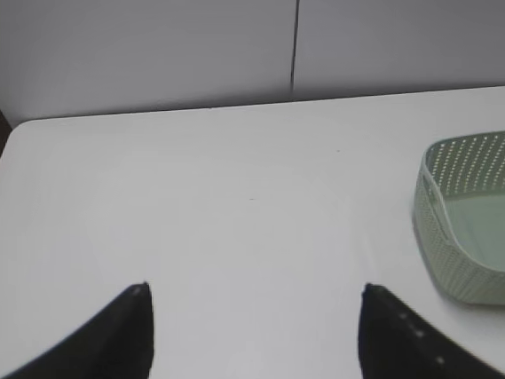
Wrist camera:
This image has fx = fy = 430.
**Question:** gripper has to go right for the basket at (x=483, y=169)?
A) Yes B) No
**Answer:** A

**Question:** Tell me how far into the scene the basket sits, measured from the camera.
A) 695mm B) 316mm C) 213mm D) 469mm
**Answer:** D

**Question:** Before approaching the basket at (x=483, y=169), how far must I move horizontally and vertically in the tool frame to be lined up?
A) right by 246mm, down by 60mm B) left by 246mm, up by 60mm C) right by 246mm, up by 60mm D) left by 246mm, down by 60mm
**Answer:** A

